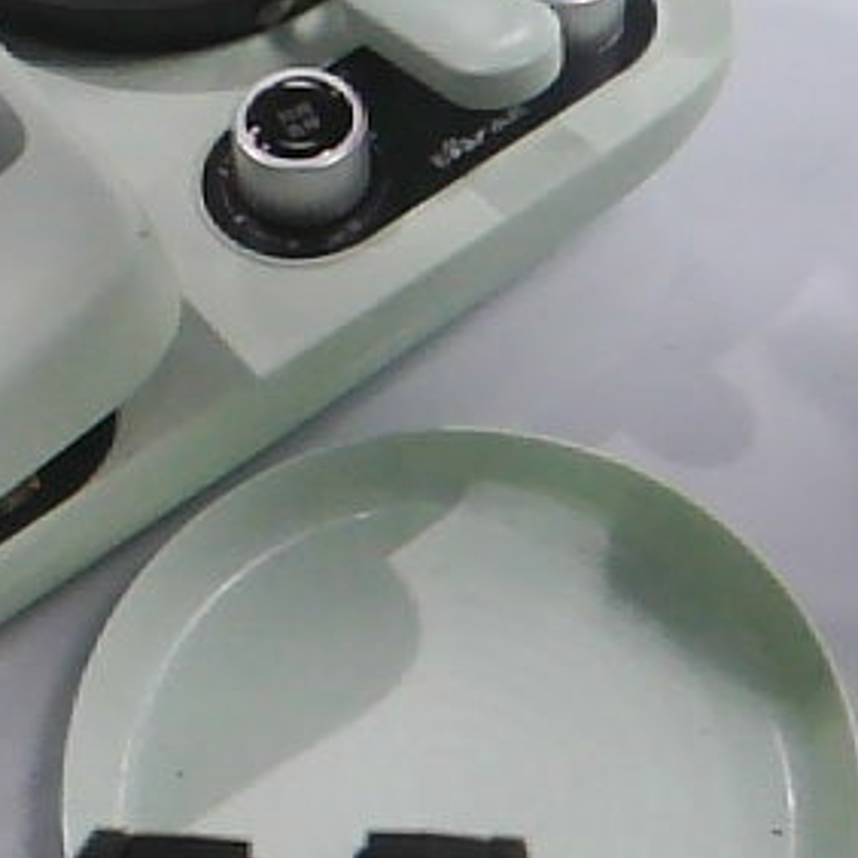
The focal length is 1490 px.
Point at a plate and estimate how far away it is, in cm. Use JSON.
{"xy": [448, 634], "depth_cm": 37.8}
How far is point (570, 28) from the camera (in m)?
0.377
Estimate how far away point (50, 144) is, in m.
0.307
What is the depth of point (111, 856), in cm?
10.9
